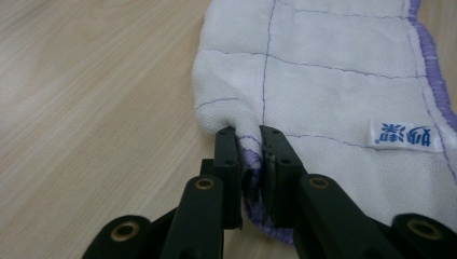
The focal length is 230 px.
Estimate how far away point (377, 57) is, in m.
0.14
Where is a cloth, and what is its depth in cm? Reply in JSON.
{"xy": [313, 68], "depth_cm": 13.5}
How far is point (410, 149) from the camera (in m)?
0.10
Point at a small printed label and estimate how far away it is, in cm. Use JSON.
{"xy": [392, 135], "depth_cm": 10.0}
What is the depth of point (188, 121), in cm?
12.5
